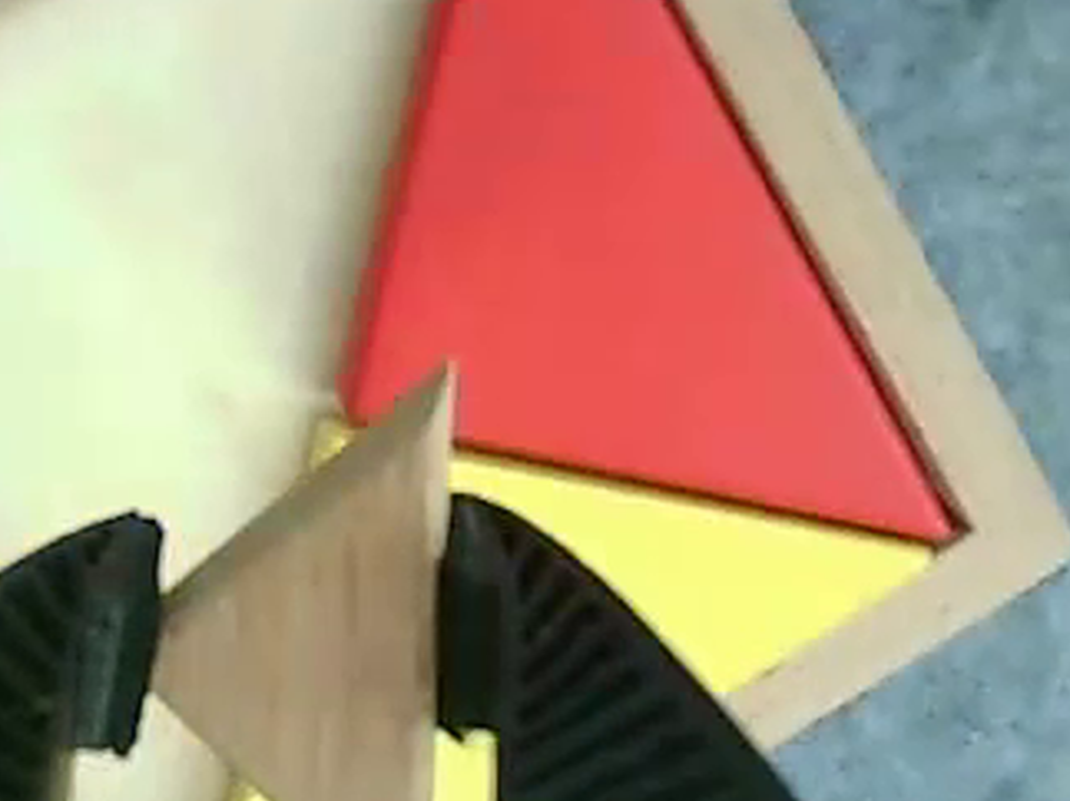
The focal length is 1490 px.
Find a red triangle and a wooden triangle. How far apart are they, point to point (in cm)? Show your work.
Red triangle: pixel (604, 236), depth ~ 15.2 cm
Wooden triangle: pixel (319, 650), depth ~ 11.3 cm
Difference in the image plane ~ 4.3 cm
Depth difference = 15.2 - 11.3 = 3.9 cm
Distance = sqrt(difference in the image plane**2 + depth difference**2) = sqrt(4.3**2 + 3.9**2) = 5.8 cm
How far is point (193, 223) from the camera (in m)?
0.155
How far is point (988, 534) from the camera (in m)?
0.163
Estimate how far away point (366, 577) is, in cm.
11.1
